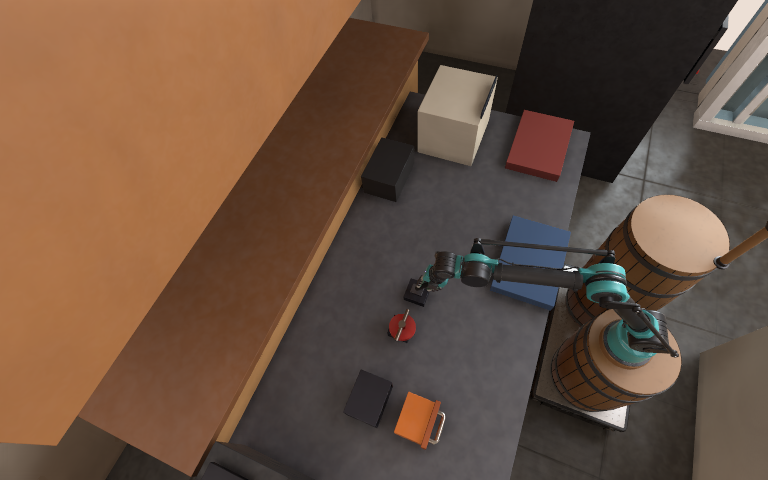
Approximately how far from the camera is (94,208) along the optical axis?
2.609 feet

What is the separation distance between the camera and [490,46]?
349.8 centimetres

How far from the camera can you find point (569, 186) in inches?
76.80

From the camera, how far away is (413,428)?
1.434 meters

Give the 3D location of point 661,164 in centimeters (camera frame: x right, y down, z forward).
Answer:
(201.8, -54.9, 302.5)

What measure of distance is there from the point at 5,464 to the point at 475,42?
392.9 centimetres

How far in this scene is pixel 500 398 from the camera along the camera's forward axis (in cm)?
153.2

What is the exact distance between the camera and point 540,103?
264.2cm

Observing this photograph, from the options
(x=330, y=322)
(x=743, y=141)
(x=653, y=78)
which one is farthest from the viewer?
(x=743, y=141)

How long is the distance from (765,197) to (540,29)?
2.038 meters

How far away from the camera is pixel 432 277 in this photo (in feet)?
4.785

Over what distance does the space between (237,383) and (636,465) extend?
206.9cm

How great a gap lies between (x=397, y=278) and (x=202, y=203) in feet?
3.032

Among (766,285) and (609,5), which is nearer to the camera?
(609,5)

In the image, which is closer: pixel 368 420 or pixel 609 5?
pixel 368 420

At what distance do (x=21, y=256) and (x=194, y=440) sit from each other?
0.845 meters

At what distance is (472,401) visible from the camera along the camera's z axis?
1.534 m

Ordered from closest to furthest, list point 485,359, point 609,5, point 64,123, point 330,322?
point 64,123
point 485,359
point 330,322
point 609,5

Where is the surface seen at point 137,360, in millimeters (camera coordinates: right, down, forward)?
(-847, 414, 1430)

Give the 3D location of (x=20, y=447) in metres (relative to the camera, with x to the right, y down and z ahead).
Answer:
(-1.530, 0.873, 1.751)

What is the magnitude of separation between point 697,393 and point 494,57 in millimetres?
2838

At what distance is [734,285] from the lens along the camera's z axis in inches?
100.87

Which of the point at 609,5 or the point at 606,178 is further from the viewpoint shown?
the point at 606,178
